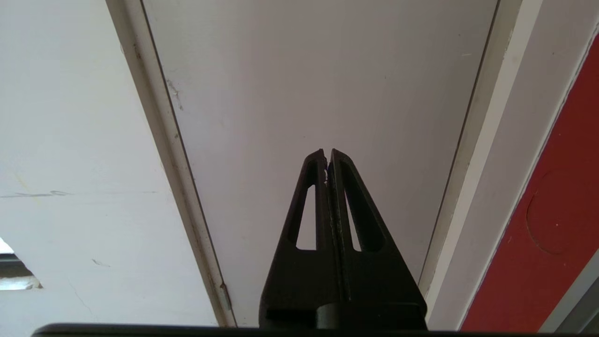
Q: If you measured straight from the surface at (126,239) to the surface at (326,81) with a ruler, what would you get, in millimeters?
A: around 559 millimeters
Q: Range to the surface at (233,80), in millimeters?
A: around 505 millimeters
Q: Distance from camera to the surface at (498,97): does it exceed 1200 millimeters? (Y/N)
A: N
